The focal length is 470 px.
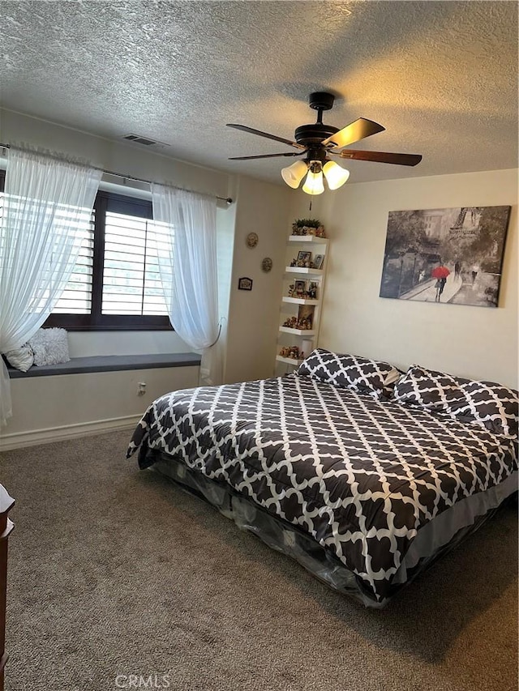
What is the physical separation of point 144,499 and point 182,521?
35 cm

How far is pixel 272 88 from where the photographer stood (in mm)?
2480

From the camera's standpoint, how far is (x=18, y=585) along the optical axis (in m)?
2.14

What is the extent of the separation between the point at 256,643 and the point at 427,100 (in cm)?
276

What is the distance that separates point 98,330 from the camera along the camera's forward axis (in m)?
4.33

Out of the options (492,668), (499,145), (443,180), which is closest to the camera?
(492,668)

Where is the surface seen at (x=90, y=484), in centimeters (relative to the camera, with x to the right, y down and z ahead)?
(-115, 94, 316)

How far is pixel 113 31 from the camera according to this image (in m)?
2.01

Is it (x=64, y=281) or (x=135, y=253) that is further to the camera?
(x=135, y=253)

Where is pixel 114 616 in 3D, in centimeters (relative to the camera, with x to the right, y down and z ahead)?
(-63, 117, 201)

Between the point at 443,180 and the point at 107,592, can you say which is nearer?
the point at 107,592

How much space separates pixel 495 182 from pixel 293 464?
2.81 meters

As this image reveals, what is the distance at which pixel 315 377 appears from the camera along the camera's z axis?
4285mm

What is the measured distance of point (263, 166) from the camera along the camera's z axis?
414 cm

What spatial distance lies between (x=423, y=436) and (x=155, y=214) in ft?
9.45

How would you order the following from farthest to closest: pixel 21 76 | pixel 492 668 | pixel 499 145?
1. pixel 499 145
2. pixel 21 76
3. pixel 492 668

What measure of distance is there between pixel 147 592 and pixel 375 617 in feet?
3.52

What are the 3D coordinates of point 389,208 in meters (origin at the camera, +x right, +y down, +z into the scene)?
(1.21, -1.27, 4.31)

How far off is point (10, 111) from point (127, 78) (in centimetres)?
134

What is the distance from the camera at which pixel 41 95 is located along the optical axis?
291 centimetres

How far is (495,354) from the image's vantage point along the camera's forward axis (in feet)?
12.2

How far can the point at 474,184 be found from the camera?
3.78 meters

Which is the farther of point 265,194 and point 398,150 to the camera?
point 265,194
